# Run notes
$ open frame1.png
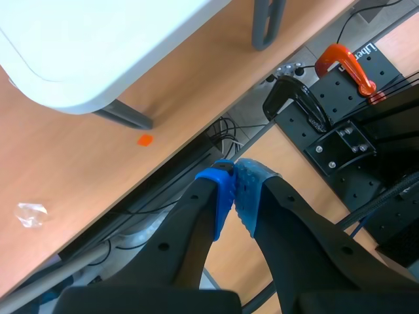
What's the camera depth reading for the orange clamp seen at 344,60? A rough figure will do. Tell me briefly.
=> About 0.39 metres.
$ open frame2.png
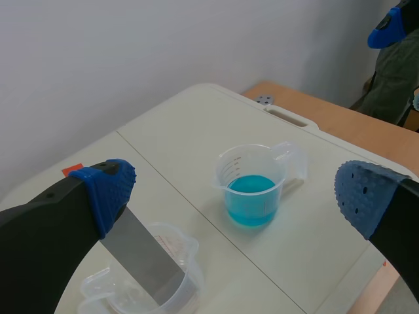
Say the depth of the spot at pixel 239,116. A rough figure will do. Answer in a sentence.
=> The camera is 0.56 metres from the spot at pixel 239,116.
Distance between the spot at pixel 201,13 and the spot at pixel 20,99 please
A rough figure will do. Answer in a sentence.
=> I get 0.53 metres.
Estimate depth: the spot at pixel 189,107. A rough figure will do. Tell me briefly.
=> About 0.62 metres.
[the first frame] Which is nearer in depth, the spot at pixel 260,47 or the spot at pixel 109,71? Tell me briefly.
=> The spot at pixel 109,71, by the look of it.
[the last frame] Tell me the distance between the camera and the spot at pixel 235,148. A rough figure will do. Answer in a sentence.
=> It's roughly 0.37 metres from the lens.
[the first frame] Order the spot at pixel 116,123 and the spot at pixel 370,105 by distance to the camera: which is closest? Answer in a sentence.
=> The spot at pixel 370,105 sits closer.
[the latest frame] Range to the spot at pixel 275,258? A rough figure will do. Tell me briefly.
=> Maybe 0.33 metres.
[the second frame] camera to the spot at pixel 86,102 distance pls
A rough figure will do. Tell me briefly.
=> Around 0.66 metres.
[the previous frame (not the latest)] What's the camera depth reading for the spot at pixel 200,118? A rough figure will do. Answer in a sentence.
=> I'd say 0.44 metres.
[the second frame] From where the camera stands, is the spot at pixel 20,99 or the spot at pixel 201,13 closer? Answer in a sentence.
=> That would be the spot at pixel 20,99.
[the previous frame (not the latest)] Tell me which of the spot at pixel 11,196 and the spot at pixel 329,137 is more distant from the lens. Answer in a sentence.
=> The farther one is the spot at pixel 11,196.
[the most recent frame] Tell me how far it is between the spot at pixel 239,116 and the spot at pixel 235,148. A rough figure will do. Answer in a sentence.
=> My estimate is 0.21 metres.
